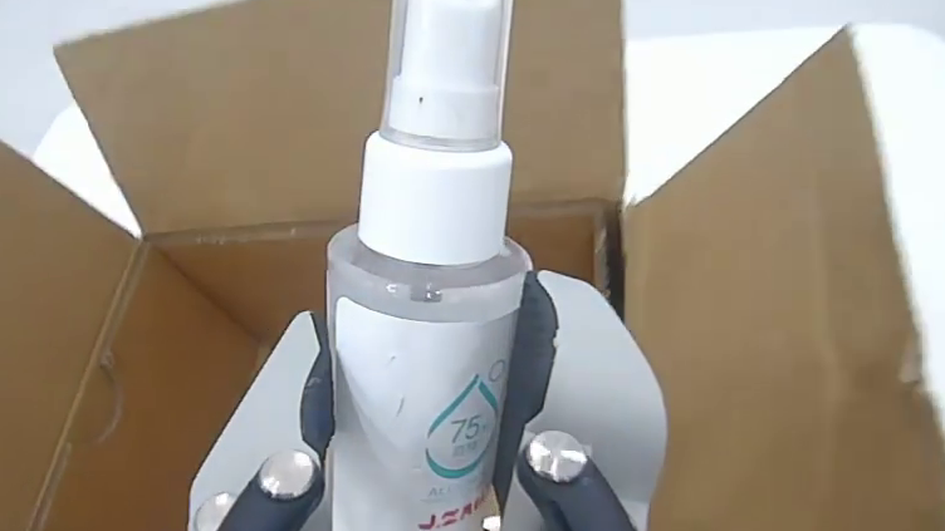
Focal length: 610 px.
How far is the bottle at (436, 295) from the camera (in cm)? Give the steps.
True size ≈ 3.5 cm
Endpoints: (328, 295), (520, 295)
Size in the image = 520 - 328 = 192 px
Distance = focal length · true size / size in the image = 610 · 3.5 / 192 = 11.1 cm
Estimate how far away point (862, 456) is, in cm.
14.9
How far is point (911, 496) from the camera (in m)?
0.136
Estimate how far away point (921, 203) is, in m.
0.410
